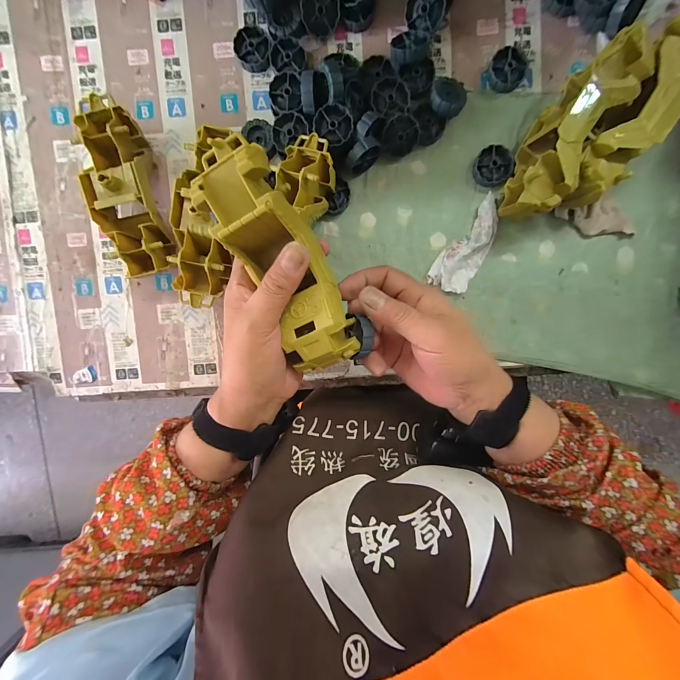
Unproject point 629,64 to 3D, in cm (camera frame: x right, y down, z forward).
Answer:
(25.7, -24.4, 25.6)

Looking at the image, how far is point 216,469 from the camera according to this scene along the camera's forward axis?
230 millimetres

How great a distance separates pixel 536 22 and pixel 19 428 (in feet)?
6.163

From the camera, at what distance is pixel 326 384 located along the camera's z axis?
35.9 cm

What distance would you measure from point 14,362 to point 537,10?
72.2cm

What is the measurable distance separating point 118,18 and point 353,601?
58.4 centimetres

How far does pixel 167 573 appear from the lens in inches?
9.29

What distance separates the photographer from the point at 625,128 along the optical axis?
25.9 cm

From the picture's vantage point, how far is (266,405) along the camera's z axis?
227 mm

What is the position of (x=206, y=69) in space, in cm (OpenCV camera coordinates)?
(-14.7, -29.9, 31.9)

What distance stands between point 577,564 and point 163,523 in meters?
0.275

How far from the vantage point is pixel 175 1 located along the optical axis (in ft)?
1.035

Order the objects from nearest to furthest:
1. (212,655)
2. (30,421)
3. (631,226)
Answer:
1. (212,655)
2. (631,226)
3. (30,421)

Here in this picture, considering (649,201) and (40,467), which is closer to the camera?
(649,201)

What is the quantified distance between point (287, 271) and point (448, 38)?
13.33 inches

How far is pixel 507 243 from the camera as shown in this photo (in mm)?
324

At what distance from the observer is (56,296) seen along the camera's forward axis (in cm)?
34.8

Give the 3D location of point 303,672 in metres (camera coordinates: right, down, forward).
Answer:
(-0.018, 0.163, 0.142)

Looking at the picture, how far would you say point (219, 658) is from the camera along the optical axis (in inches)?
6.08

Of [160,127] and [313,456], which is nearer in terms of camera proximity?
[313,456]

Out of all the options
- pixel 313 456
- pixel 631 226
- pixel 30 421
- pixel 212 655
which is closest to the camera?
pixel 212 655

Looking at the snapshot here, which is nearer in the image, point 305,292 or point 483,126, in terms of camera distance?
point 305,292

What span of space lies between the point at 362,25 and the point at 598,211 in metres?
0.320
